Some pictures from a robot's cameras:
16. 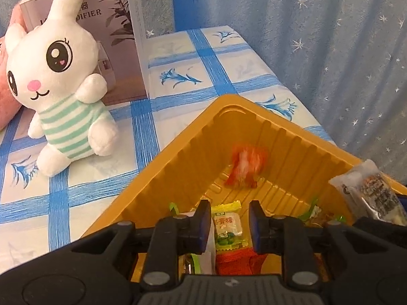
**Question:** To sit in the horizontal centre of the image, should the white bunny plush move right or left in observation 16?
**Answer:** Right.

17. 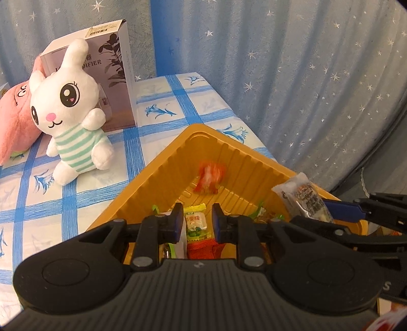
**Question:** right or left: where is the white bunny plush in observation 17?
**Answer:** Left.

